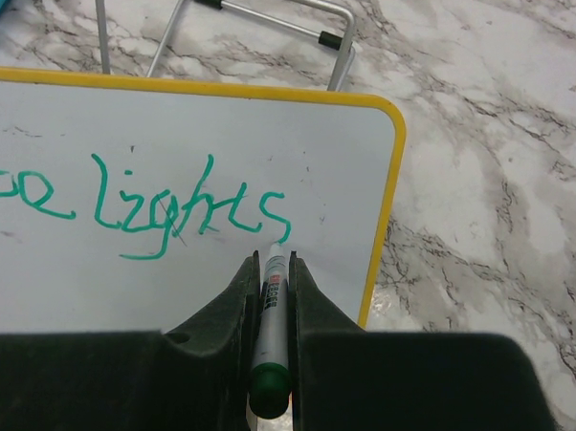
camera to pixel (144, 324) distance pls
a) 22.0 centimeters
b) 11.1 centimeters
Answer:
a)
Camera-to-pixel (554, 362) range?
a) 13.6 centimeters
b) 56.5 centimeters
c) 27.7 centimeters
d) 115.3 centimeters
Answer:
c)
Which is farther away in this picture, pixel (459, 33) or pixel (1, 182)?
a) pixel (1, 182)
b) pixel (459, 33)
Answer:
b)
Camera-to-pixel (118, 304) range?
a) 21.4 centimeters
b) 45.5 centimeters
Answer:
a)
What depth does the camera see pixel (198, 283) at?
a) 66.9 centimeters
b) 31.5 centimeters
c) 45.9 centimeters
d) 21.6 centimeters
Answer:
d)
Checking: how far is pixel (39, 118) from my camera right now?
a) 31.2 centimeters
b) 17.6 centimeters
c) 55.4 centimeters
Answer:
b)
